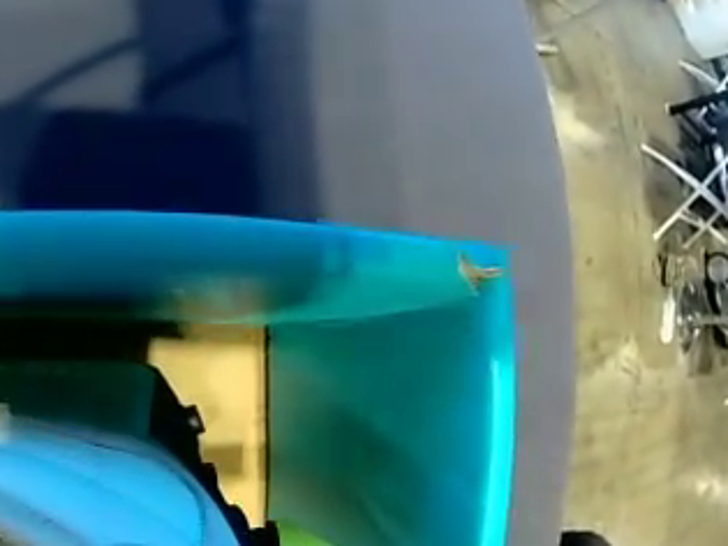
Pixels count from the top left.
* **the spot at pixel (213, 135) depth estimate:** 0.216 m
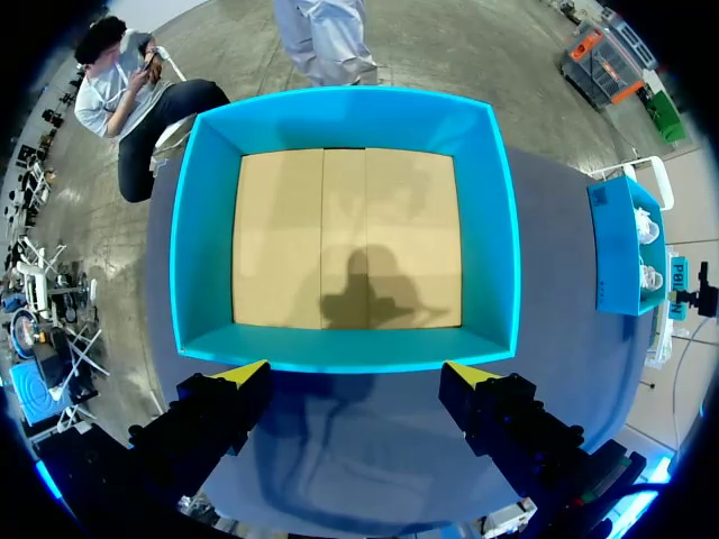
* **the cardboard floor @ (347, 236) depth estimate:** 0.339 m
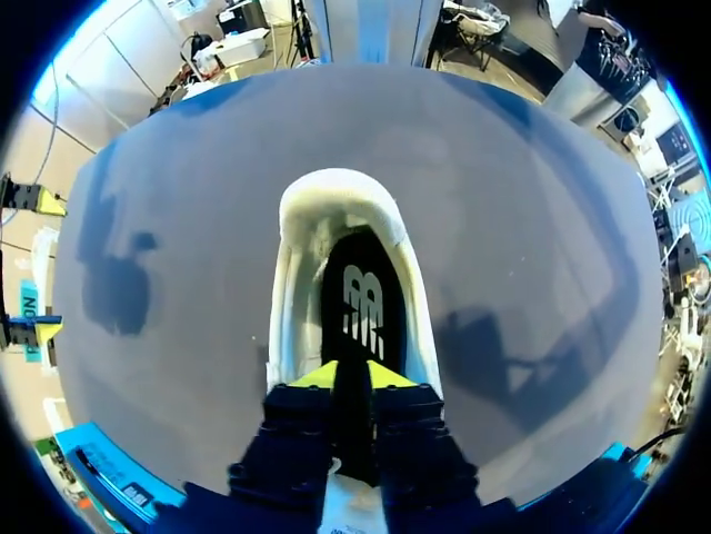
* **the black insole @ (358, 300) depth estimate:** 0.128 m
